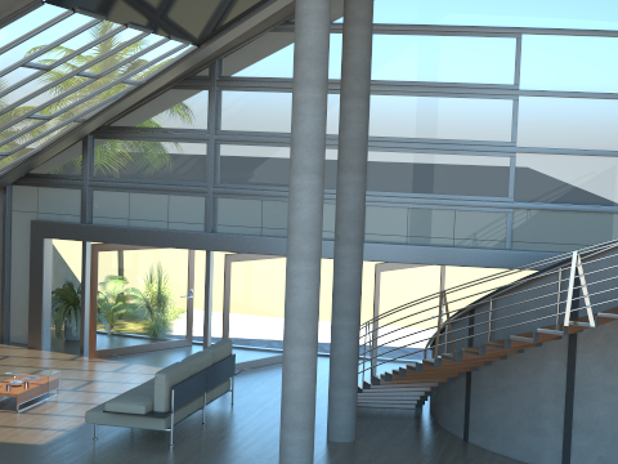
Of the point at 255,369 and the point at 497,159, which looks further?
the point at 255,369

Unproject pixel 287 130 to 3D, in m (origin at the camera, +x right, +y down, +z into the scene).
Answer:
(-0.34, -1.65, 18.75)

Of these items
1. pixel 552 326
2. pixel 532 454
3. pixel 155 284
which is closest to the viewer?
pixel 552 326

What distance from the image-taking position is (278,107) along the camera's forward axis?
18775mm

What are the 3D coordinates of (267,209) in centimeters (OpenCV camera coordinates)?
(-69, -37, 1894)

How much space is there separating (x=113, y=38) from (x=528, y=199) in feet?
22.8

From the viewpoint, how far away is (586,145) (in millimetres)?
17764

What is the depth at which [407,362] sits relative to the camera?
18976 millimetres

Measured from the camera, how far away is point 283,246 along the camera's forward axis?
1859 cm

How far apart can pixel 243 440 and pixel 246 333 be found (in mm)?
4655

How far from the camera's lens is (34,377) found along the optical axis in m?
16.9

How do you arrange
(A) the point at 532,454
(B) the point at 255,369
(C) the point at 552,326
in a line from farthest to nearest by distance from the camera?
(B) the point at 255,369, (A) the point at 532,454, (C) the point at 552,326

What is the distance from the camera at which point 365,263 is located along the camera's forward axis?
37.9 m

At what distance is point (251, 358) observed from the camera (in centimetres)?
1933

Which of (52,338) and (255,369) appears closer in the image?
(255,369)

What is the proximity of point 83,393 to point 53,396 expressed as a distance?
0.49 meters

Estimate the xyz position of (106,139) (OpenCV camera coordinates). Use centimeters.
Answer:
(-349, -159, 1995)

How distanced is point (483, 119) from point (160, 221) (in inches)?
227

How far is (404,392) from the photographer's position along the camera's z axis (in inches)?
620

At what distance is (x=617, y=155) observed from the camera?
1767 cm

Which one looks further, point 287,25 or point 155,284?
point 155,284

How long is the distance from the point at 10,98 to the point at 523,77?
7.72m

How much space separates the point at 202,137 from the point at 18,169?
10.9 feet
